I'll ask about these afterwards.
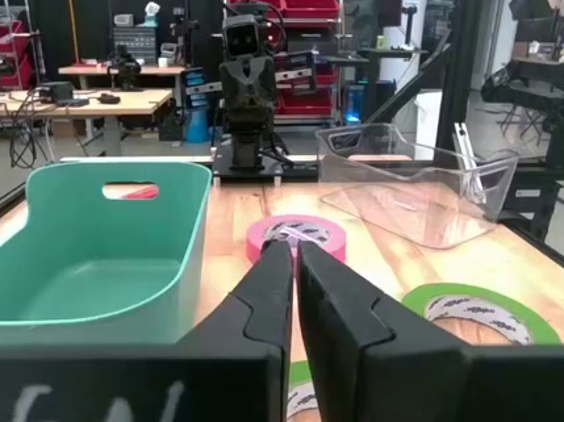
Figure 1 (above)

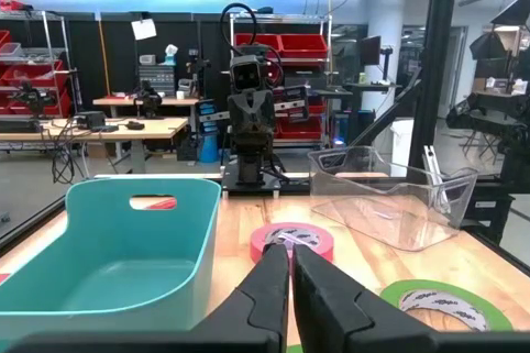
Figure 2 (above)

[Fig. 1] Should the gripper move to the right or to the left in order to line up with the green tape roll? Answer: right
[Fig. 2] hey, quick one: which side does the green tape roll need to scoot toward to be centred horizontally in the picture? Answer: left
